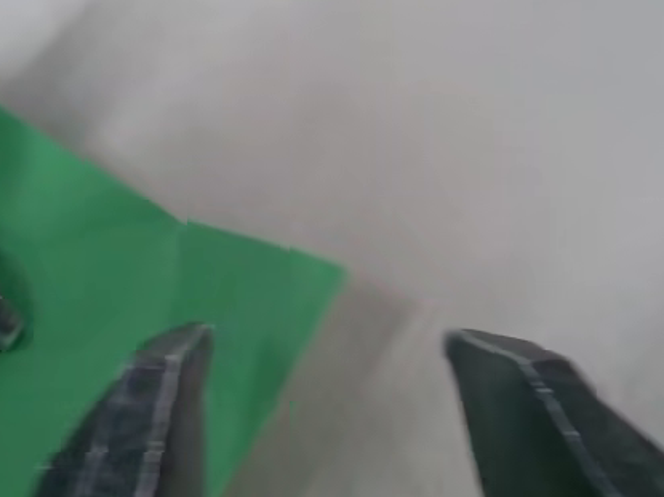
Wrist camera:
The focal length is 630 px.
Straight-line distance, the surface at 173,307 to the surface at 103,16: 12 cm.
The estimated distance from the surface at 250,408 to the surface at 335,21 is 12 cm.
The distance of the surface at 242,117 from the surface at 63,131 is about 6 cm.
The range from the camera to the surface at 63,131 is 19 cm.
